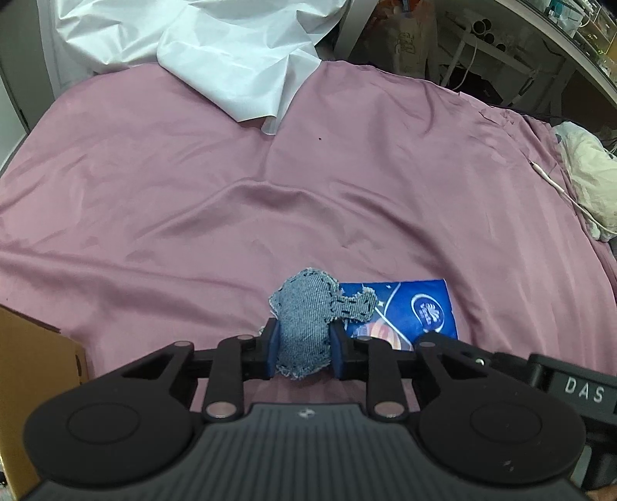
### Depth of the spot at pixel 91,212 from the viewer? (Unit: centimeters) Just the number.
19.7

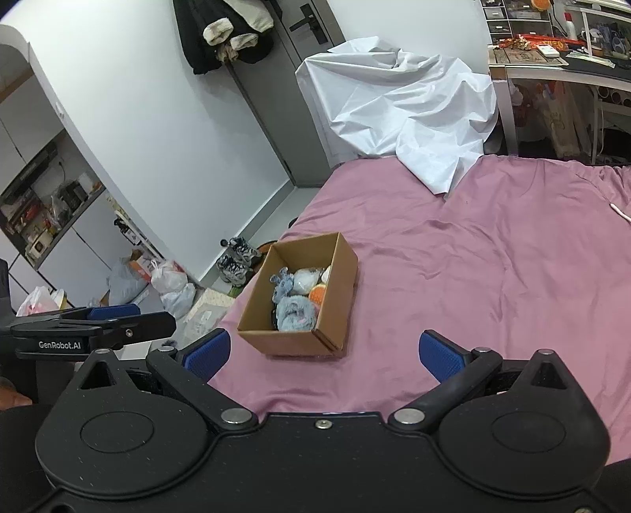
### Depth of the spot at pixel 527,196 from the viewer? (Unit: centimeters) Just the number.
47.8

